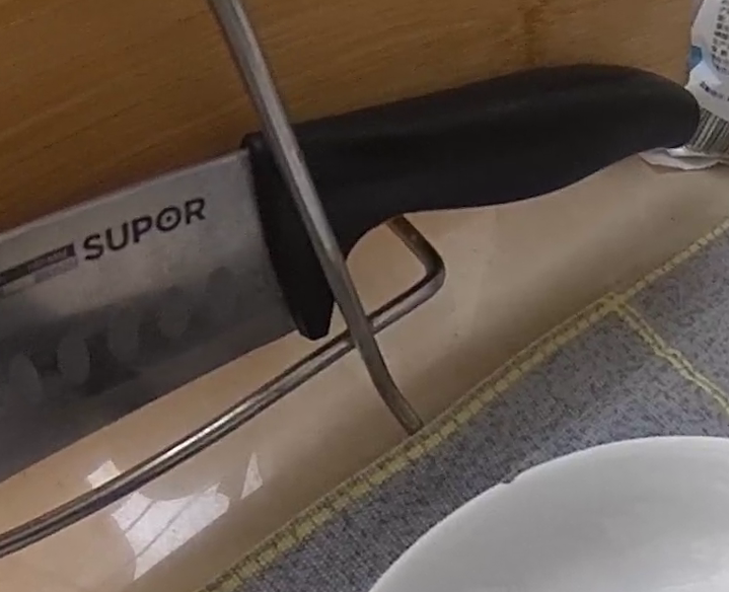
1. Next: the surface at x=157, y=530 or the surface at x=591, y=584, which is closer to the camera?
the surface at x=591, y=584
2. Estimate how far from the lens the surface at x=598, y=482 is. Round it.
15 centimeters
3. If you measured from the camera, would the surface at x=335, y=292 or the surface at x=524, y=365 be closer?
the surface at x=335, y=292
